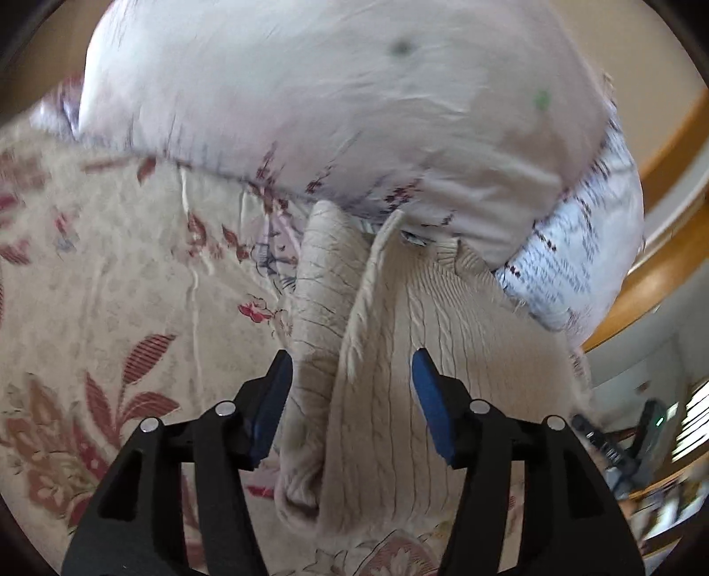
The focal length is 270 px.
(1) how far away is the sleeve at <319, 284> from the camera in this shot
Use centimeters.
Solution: Approximately 16 centimeters
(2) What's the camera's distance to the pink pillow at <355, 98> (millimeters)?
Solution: Approximately 130 millimeters
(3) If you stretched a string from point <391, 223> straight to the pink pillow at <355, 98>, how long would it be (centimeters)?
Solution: Approximately 10 centimeters
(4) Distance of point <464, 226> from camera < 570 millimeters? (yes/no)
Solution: Yes
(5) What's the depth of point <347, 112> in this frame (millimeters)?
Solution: Approximately 137 millimeters
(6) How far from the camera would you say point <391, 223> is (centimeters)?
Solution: Approximately 21 centimeters
